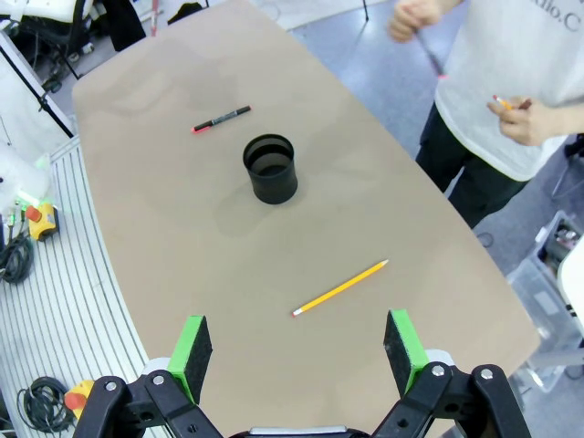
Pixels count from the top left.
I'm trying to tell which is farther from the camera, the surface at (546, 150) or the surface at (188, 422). the surface at (546, 150)
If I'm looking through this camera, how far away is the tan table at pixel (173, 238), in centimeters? 58.1 cm
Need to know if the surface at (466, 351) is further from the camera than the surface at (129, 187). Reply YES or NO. NO
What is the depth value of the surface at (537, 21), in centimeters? 34.7 cm
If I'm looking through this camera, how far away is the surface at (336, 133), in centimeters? 63.7 cm
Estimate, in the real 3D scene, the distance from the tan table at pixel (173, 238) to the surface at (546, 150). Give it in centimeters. 77.7 cm
